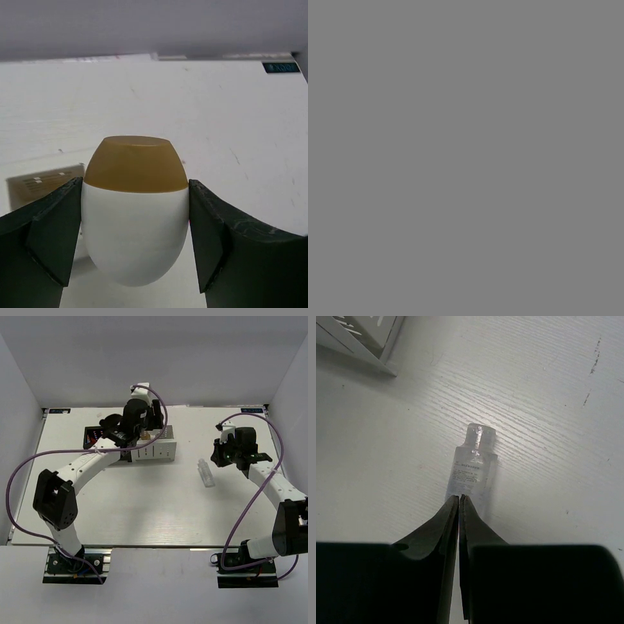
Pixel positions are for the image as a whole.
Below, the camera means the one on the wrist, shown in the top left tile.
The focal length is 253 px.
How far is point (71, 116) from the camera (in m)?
0.42
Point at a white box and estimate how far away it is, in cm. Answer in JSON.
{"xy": [41, 185], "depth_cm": 27.4}
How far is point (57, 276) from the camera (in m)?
0.10
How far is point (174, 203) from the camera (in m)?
0.13
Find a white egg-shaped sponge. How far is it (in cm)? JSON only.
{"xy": [135, 205], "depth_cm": 12.0}
